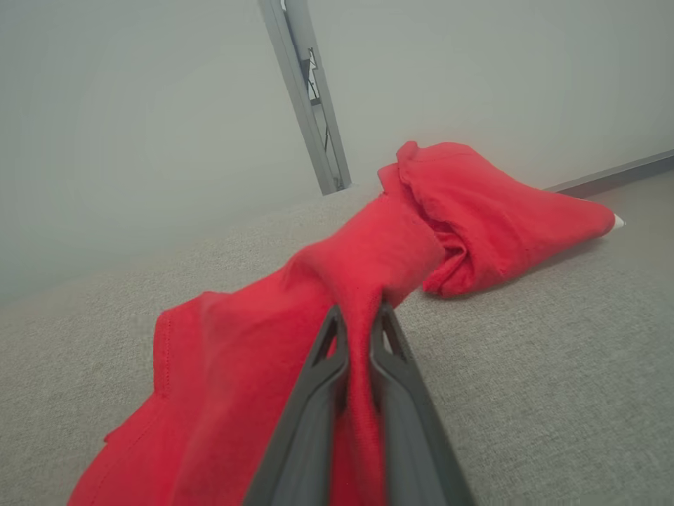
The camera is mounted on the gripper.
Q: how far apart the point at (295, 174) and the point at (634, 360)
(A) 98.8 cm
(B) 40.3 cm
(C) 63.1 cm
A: (C) 63.1 cm
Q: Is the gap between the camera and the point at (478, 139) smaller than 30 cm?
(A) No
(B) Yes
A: (A) No
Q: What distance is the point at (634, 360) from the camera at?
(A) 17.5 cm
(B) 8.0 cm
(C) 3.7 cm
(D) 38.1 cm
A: (A) 17.5 cm
